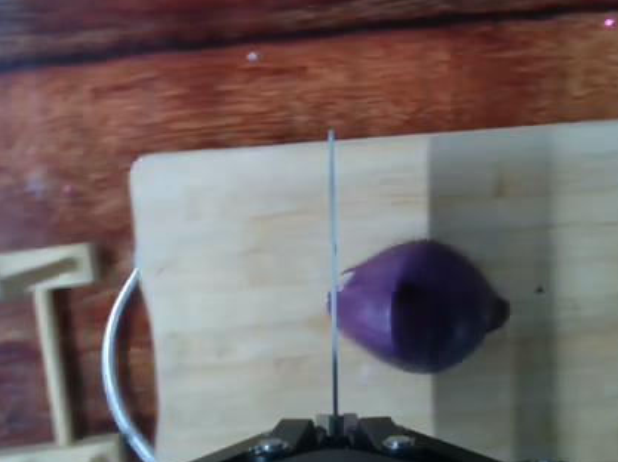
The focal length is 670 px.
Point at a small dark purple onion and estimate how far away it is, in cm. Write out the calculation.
Location: (421, 308)
Edges: (371, 257), (462, 358)
Apparent span = √((462 − 371)² + (358 − 257)²) = 136 px
Physical span ≈ 7.3 cm
Depth = focal length × physical span / apparent span = 670 × 7.3 / 136 = 36.0 cm
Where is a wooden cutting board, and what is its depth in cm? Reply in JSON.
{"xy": [583, 206], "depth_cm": 37.8}
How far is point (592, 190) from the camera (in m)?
0.378
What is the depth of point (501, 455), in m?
0.385
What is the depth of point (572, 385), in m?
0.384
